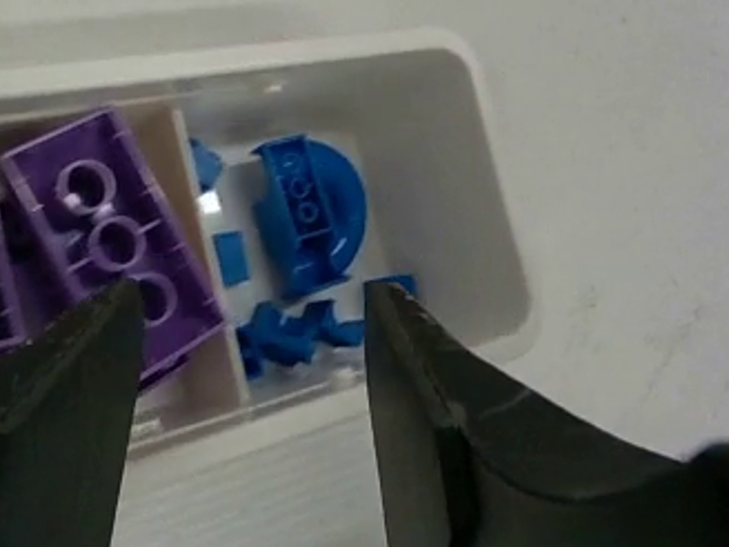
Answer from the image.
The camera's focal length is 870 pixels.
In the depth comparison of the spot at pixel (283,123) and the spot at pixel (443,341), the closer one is the spot at pixel (443,341).
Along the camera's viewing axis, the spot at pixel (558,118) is 36.4 centimetres out.
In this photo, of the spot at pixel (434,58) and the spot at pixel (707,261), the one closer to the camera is the spot at pixel (434,58).
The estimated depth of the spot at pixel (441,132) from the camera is 27.2 centimetres.
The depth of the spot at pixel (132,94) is 20.9 centimetres.
